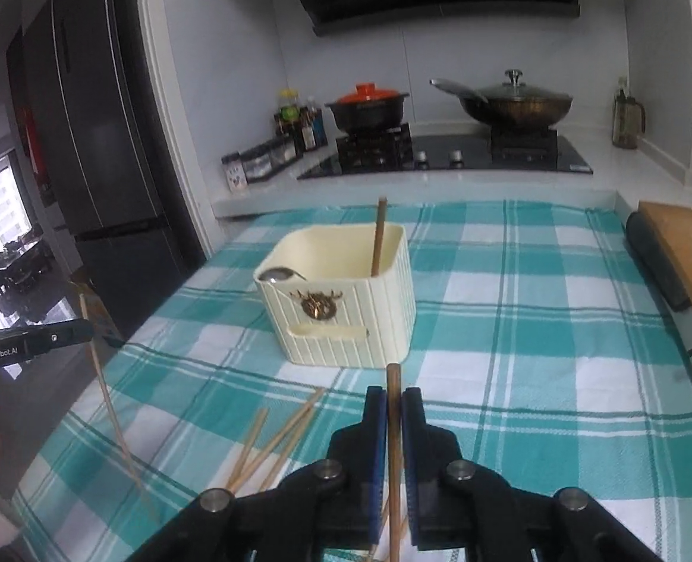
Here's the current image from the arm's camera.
1. How far are the surface at (136,275) and the surface at (358,545) from each other (cm)? Number only.
143.1
2. Depth-wise, which is further back, the surface at (358,545) or the surface at (644,473)?
surface at (644,473)
3. Compare the surface at (219,446) with the surface at (546,79): which one is closer to the camera?
surface at (219,446)
4. From this vantage point, how far off is the surface at (136,275) (cm)? Number only.
124.0
5. how far away is the surface at (140,79) from the camera in this shot
Give it in cm. Number only.
74.8
6. How far from the camera would you say the surface at (428,234) is (cm)? Number only.
65.6
